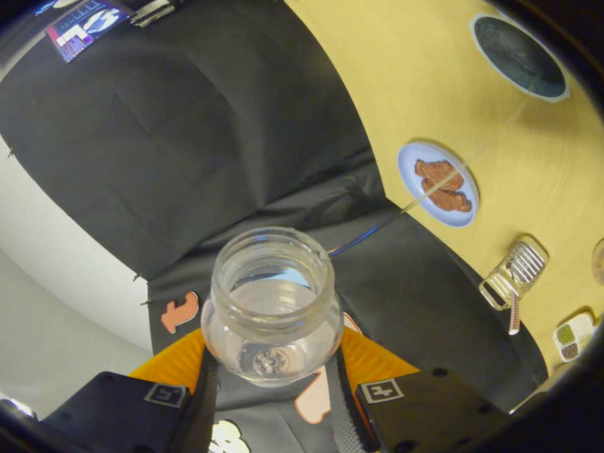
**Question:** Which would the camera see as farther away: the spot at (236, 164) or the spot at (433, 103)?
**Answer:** the spot at (236, 164)

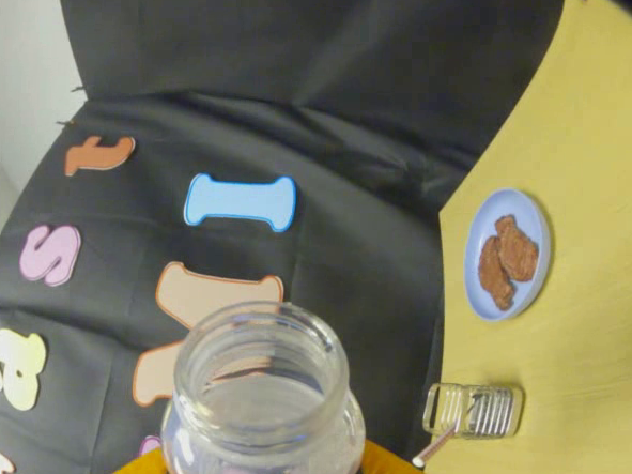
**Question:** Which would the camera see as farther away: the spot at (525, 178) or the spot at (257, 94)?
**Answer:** the spot at (257, 94)

